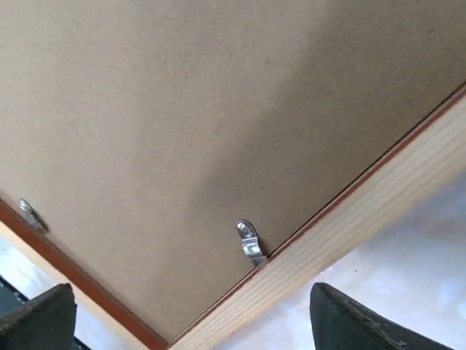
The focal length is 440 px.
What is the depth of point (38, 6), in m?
0.170
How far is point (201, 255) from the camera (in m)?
0.208
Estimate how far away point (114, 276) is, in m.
0.253
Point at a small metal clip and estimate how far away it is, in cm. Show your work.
Pixel: (30, 214)
Edges: (19, 200), (42, 232)
Span in pixels = √((42 - 19)² + (232 - 200)²) = 39 px
Actual span ≈ 2.2 cm
Distance = focal length × actual span / span in pixels = 440 × 2.2 / 39 = 24.8 cm
